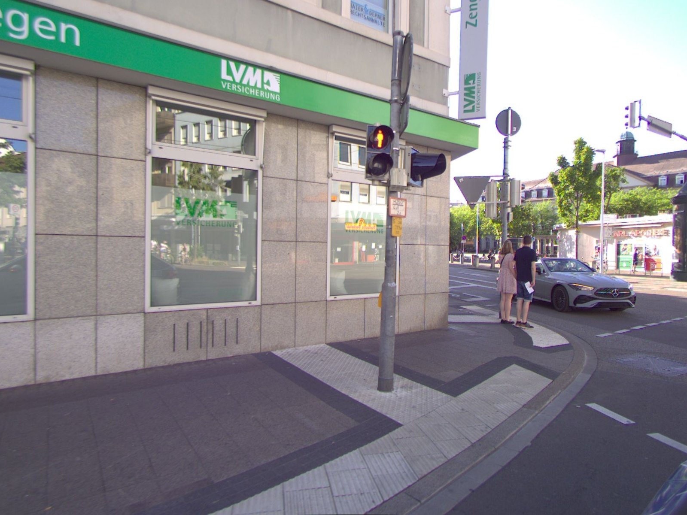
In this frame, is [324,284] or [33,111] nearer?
[33,111]

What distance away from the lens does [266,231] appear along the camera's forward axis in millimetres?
5966

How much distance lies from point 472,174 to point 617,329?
423 cm

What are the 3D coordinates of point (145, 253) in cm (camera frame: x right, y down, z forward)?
(-235, -4, 512)

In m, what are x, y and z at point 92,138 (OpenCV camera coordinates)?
(-2.79, -1.27, 4.78)

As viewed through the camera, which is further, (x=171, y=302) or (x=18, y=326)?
(x=171, y=302)

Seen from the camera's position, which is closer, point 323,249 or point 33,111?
point 33,111

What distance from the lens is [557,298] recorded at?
446 inches

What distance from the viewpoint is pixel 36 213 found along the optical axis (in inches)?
178

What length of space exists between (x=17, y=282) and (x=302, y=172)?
142 inches

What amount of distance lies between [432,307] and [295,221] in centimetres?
317

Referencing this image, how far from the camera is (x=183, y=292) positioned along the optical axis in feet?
17.8

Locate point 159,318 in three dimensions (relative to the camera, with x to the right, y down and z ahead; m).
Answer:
(-2.23, 0.72, 5.24)

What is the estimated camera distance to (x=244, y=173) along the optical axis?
6.46 metres

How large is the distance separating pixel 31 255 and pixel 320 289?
354 cm

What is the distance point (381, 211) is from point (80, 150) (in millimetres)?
4347

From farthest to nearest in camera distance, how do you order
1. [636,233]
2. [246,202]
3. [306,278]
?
[636,233], [306,278], [246,202]

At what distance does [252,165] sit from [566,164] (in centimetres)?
2627

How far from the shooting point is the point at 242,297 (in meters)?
5.88

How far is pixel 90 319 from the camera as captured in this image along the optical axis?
4830mm

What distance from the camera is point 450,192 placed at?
8.00m

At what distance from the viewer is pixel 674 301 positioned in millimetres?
12586

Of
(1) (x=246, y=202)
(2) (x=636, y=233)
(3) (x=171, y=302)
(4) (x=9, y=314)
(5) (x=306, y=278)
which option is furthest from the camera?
(2) (x=636, y=233)
